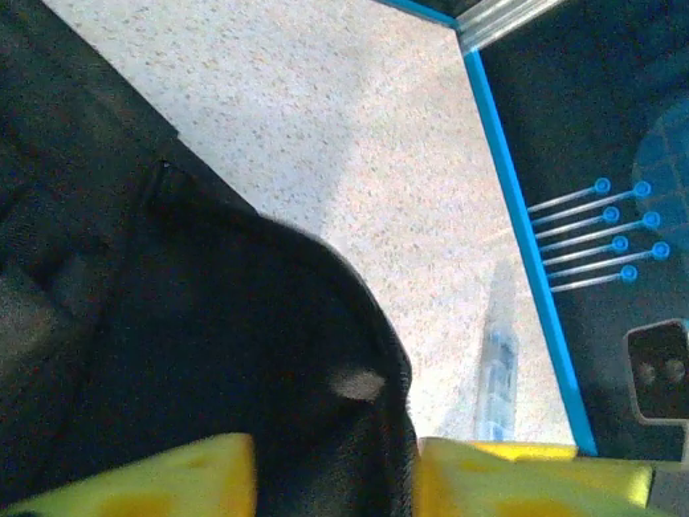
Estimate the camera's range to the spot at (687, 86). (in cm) That's 57.1 cm.
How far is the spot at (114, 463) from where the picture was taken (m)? The spot at (114, 463) sits about 0.204 m away.
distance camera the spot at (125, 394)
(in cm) Looks like 21.8 cm.
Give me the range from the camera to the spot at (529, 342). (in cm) I'd estimate 59.7 cm.
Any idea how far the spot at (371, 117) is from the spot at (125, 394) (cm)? About 34.8 cm, straight-line.
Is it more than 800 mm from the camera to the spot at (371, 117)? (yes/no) no
